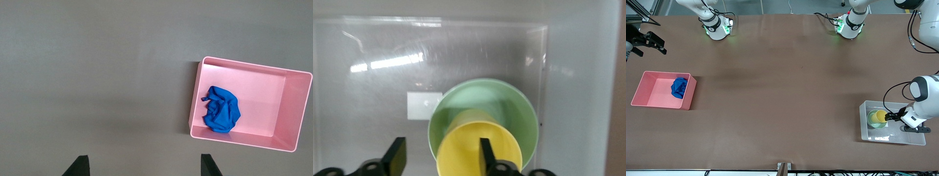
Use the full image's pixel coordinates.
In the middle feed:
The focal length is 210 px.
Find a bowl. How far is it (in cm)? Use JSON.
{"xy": [496, 101], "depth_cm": 26.5}
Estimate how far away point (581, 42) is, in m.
0.20
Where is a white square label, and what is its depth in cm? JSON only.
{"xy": [422, 106], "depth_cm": 26.9}
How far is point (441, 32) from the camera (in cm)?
26.0
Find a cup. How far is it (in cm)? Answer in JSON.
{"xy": [466, 160], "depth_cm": 24.1}
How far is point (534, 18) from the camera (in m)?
0.26
